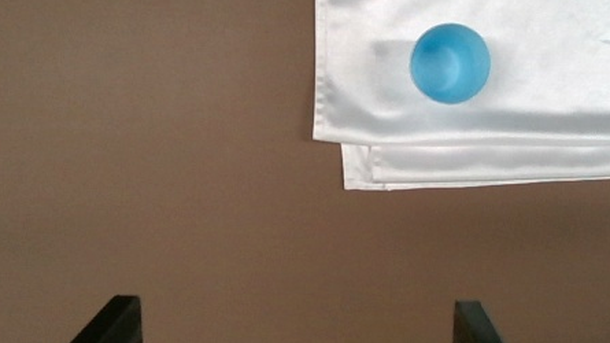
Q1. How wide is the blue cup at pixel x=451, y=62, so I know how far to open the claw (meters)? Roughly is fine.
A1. Approximately 0.07 m.

